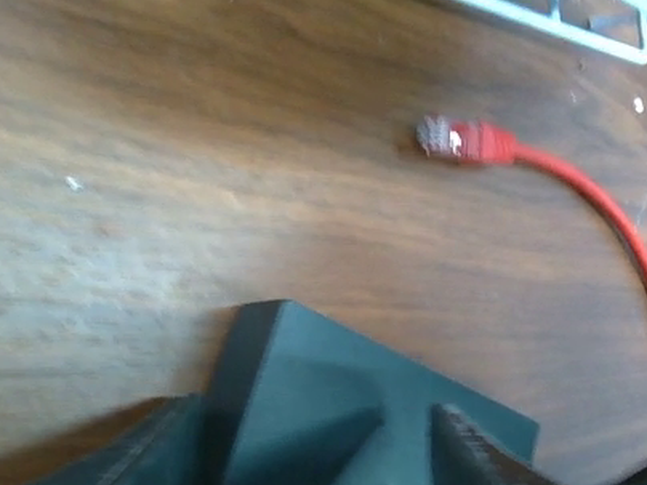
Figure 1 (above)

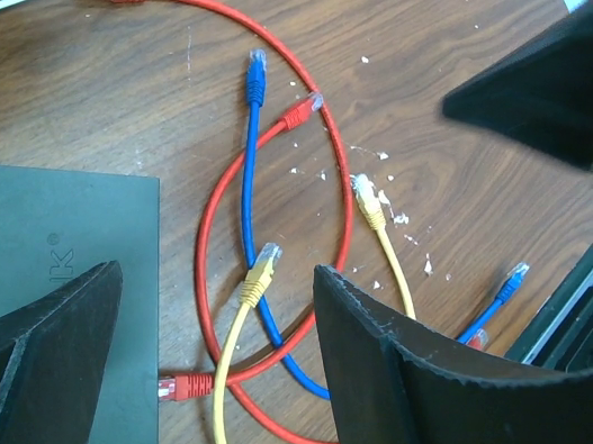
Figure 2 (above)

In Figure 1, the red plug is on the right.
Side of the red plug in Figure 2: left.
